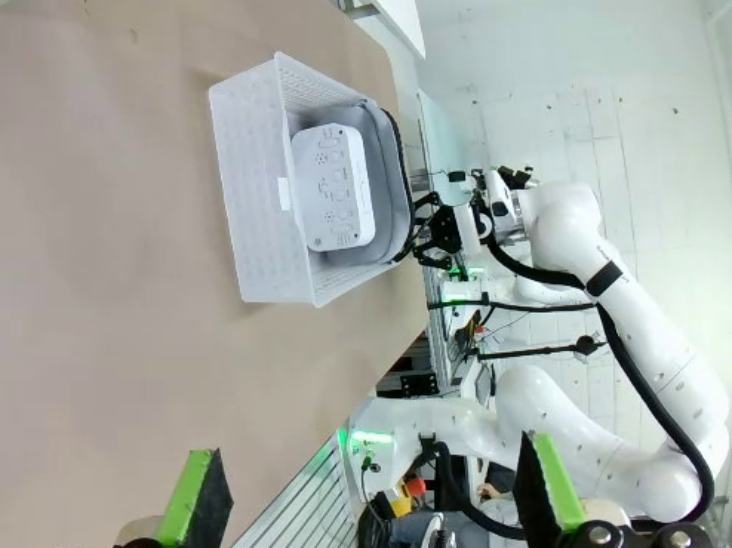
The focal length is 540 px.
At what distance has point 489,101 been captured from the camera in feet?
11.362

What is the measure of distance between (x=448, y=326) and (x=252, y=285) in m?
1.703

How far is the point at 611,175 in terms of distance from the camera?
10.695ft

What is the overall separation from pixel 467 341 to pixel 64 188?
2.230 m

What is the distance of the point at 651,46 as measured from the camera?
2972 mm

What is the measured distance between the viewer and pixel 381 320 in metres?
0.835

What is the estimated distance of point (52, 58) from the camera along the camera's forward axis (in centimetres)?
27.6

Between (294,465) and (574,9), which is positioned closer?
(294,465)

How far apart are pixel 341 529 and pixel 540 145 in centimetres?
305.0

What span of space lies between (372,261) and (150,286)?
313 millimetres

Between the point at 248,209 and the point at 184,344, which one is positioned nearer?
the point at 184,344

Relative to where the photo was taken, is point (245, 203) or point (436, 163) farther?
point (436, 163)

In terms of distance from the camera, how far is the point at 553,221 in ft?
2.602

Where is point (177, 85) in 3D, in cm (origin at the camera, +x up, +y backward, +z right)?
(15.5, -40.1, -15.2)

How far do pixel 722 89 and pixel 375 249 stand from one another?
3.445 m

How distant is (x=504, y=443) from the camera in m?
0.896

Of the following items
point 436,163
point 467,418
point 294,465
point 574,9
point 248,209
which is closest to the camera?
point 248,209

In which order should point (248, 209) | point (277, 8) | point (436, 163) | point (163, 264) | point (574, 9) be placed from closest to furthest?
point (163, 264)
point (248, 209)
point (277, 8)
point (436, 163)
point (574, 9)

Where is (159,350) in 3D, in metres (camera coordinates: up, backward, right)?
(-0.053, -0.356, -0.145)

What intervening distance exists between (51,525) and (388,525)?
38.00 inches

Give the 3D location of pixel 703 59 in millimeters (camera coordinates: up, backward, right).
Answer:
(1406, -2837, 2218)

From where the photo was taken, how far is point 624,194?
3248 mm

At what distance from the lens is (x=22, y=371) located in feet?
0.802
